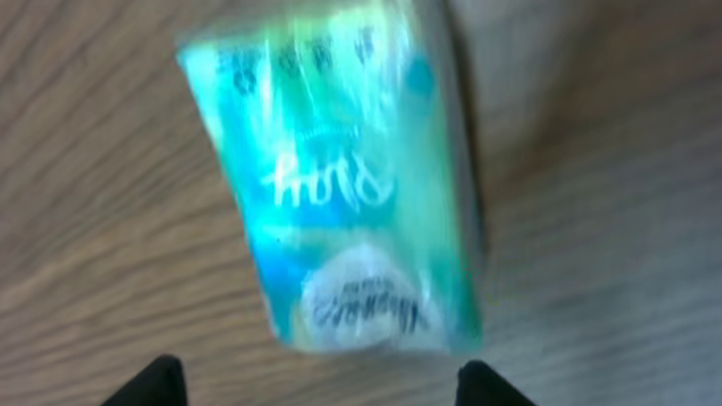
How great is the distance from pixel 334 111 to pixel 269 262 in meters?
0.037

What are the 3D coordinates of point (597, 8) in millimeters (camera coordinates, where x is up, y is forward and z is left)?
(38, 101, -46)

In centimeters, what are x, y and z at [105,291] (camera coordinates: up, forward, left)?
(-3.0, 17.1, 8.7)

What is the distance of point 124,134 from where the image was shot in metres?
0.144

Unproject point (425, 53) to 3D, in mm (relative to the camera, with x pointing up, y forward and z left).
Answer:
(26, 91, -11)

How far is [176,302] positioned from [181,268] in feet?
0.044

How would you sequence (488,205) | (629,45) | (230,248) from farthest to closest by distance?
(230,248) → (488,205) → (629,45)

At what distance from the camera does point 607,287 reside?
0.400 ft

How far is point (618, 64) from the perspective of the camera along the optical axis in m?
0.104

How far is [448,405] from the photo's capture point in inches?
5.81

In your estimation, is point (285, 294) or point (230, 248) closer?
point (285, 294)

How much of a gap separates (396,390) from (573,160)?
0.271 ft

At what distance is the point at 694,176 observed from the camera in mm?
108

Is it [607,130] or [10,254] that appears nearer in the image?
[607,130]

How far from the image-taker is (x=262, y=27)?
4.74 inches

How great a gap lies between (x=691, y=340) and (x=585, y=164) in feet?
0.161

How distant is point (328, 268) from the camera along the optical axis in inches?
4.22

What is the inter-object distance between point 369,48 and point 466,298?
0.054 metres

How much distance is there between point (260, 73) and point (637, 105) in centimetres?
7.5

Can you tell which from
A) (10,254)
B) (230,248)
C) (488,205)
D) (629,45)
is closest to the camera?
(629,45)

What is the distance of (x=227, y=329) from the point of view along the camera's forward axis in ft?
0.529

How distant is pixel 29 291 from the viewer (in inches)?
7.18

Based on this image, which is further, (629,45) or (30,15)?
(30,15)
